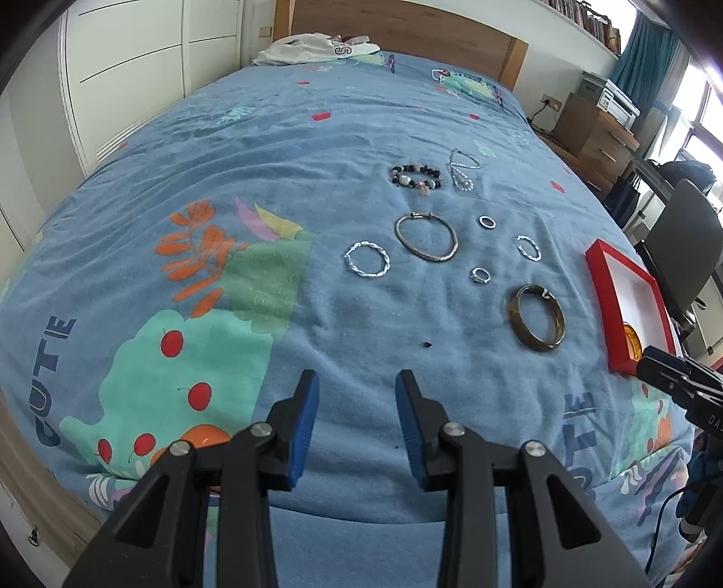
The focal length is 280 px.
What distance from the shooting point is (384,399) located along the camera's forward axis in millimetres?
187

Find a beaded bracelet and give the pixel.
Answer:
(416, 174)

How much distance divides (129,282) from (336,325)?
212 mm

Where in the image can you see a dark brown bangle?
[540, 324]

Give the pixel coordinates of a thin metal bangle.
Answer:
(426, 237)

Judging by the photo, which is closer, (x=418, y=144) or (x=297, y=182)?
(x=297, y=182)

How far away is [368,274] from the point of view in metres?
0.245

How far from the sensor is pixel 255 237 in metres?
0.249

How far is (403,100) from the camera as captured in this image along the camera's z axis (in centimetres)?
60.9

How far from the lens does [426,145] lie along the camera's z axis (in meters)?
0.409

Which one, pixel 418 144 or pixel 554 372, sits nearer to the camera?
pixel 554 372

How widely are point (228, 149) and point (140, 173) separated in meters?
0.164

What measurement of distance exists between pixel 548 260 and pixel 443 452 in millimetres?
323

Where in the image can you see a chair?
(687,253)

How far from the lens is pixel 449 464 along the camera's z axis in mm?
66

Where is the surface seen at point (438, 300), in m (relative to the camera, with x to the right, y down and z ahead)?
(0.073, -0.003, 0.242)

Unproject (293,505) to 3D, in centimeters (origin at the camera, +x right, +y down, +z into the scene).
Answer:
(-3.9, 12.2, 13.4)

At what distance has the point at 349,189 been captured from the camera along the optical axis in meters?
0.303

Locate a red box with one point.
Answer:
[607, 289]

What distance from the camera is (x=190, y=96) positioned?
59.8 centimetres

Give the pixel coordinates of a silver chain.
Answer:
(461,168)

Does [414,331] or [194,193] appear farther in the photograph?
[194,193]

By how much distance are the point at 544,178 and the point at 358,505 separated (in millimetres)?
690
